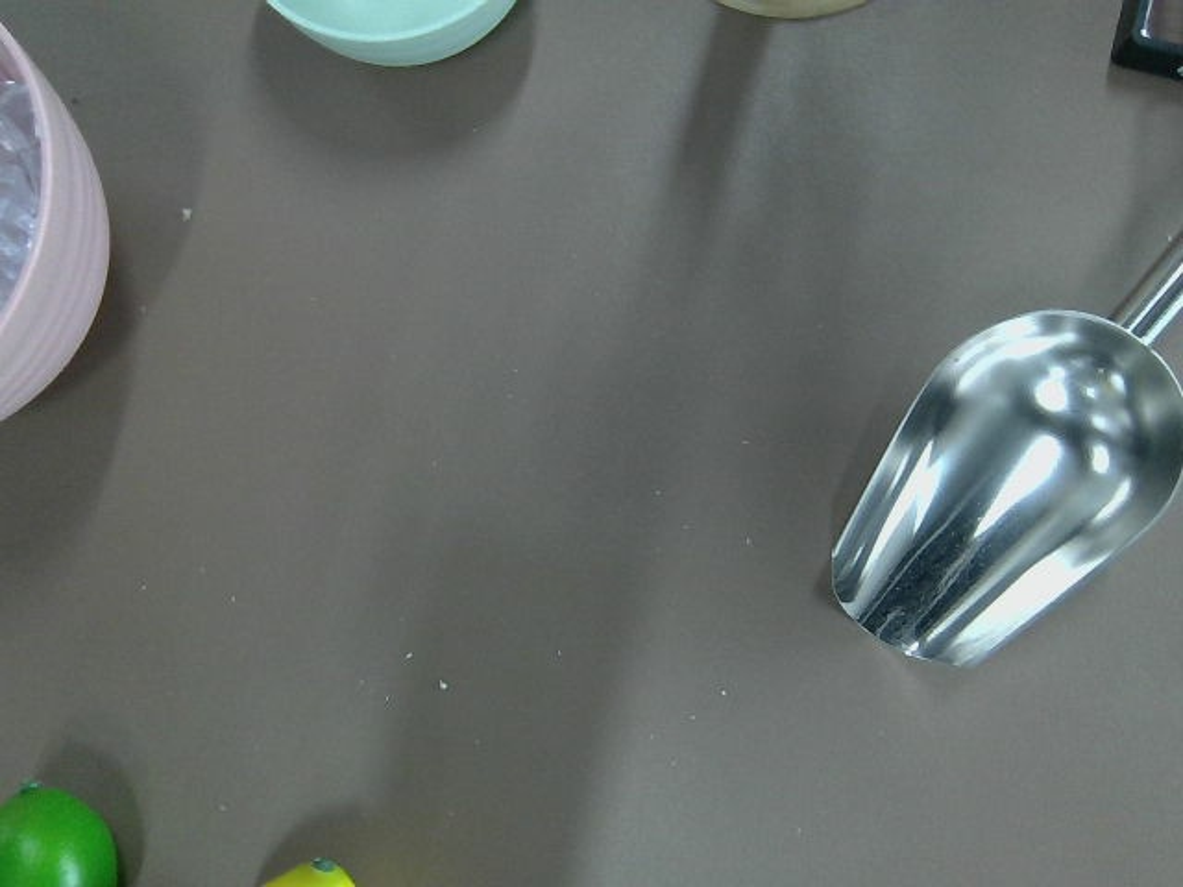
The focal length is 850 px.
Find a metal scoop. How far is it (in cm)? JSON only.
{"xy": [1032, 461], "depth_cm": 33.3}
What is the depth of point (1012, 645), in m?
0.35
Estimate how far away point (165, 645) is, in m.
0.38
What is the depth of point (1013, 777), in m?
0.34
